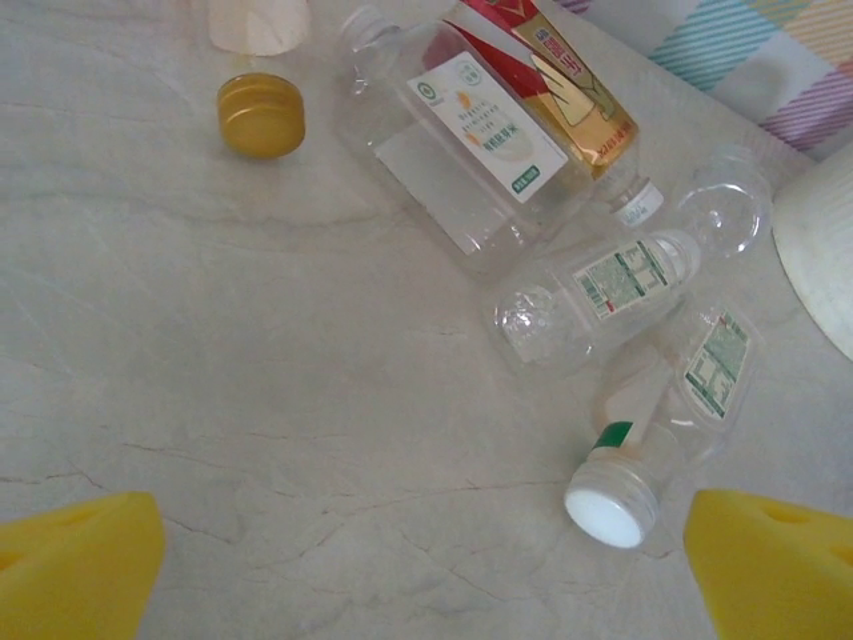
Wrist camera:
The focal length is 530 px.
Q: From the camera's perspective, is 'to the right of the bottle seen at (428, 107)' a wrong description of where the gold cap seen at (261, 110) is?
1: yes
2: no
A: 1
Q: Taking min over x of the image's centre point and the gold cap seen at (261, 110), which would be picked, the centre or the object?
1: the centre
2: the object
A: 2
